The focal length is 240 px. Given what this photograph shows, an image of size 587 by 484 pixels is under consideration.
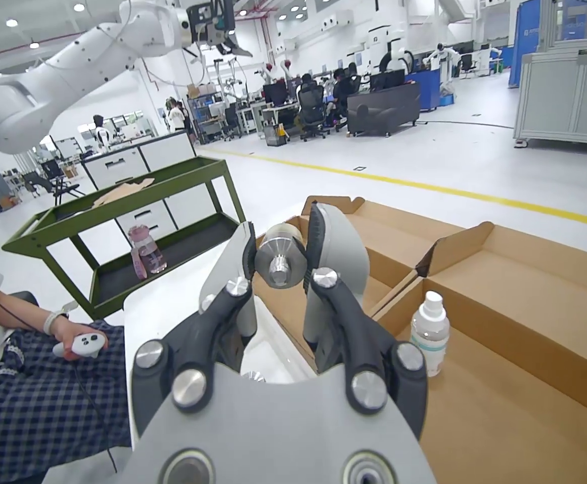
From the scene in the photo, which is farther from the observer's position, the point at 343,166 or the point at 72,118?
the point at 72,118

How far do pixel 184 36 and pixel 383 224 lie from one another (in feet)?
2.122

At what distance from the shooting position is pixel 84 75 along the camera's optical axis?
0.403 metres

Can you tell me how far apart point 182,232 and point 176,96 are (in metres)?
6.053

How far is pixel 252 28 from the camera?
629.9 centimetres

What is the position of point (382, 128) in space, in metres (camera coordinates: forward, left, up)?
(3.671, -1.388, 1.793)

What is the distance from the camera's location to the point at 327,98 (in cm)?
473.1

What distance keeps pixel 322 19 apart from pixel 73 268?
775.3 cm

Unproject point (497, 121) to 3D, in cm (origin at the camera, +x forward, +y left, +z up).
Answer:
(325.6, -299.0, 175.6)

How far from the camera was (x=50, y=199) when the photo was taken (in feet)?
12.231

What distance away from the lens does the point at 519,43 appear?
459.4cm

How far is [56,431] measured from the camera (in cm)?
46.3

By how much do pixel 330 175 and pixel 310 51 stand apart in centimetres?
591.5

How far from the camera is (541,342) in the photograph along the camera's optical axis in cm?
26.1

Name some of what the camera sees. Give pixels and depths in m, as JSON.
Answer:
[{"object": "olive-green metal shelf cart", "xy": [193, 236], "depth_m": 1.208}]

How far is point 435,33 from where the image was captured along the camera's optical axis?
5.393 metres

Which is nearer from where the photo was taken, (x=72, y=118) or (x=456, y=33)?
(x=72, y=118)

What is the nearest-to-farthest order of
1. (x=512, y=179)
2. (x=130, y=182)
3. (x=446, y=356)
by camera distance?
(x=446, y=356)
(x=130, y=182)
(x=512, y=179)
